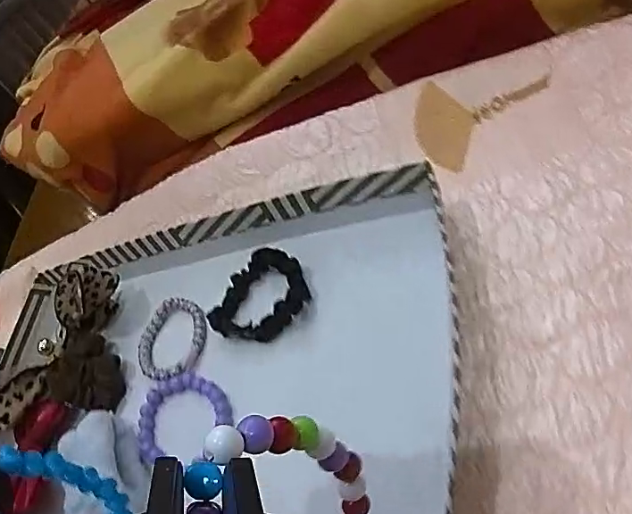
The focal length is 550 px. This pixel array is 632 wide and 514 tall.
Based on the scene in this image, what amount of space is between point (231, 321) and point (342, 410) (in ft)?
0.303

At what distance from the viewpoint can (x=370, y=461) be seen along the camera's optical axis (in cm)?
24.7

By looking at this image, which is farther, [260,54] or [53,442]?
[260,54]

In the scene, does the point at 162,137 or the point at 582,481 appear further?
the point at 162,137

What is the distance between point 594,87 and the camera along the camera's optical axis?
12.98 inches

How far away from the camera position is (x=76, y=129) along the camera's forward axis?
405 millimetres

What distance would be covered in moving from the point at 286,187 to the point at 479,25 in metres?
0.188

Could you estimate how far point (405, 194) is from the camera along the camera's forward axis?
1.069 feet

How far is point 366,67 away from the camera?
406 millimetres

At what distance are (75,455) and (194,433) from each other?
7.0 cm

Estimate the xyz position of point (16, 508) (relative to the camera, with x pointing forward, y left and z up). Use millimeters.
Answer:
(282, 185, -158)

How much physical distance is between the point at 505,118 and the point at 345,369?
201 millimetres

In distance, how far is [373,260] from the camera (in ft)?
1.064

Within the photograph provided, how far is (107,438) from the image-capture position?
27.7cm

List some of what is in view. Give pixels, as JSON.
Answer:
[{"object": "multicolour bead bracelet", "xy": [306, 457]}]

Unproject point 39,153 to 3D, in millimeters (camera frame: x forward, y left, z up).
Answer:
(421, 230, 95)

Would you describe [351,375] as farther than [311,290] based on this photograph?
No

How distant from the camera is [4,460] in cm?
15.3
